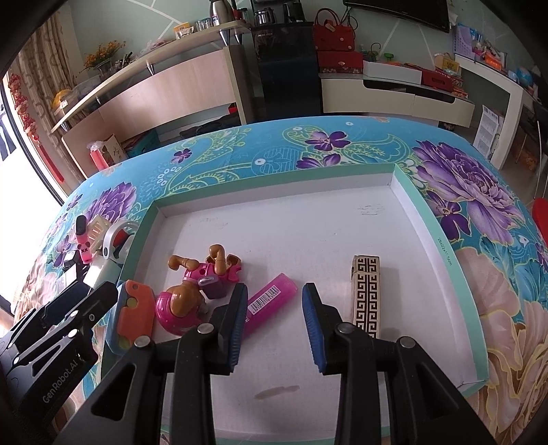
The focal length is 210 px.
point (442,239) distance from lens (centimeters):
13.5
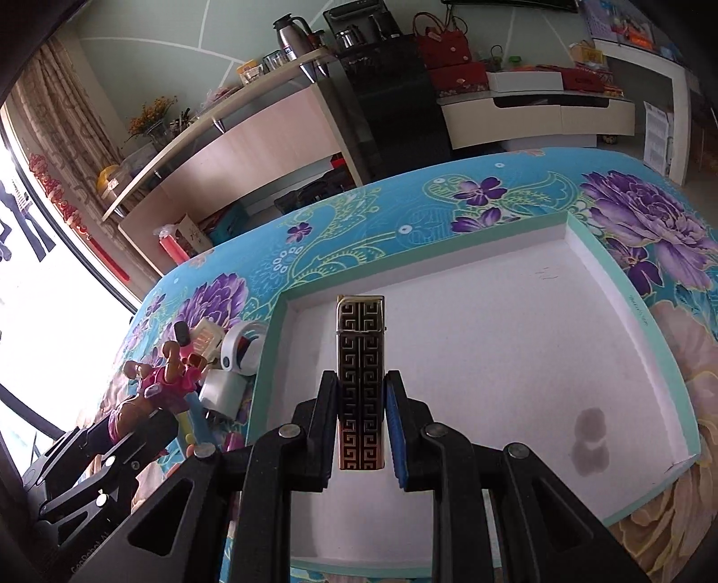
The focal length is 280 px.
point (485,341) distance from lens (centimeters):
18.3
